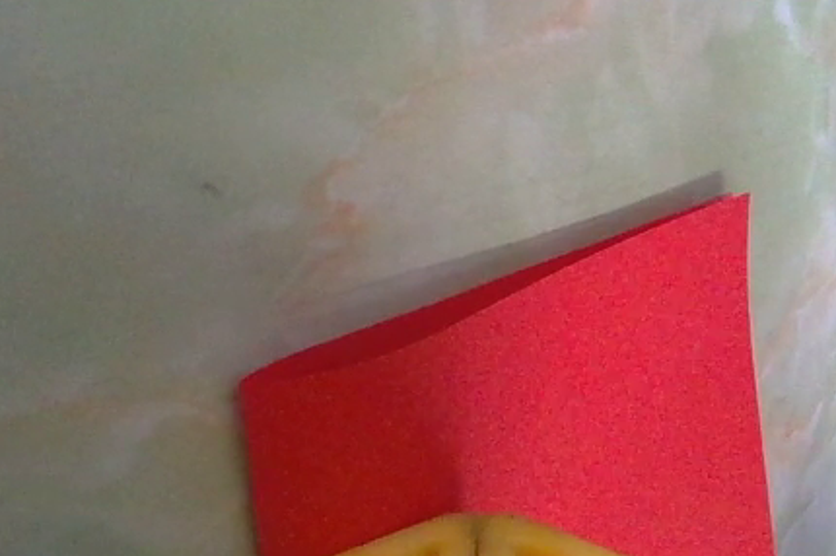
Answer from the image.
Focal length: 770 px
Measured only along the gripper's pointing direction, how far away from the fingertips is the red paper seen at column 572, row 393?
1.5 centimeters
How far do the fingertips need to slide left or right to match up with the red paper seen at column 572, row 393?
1.3 centimeters right
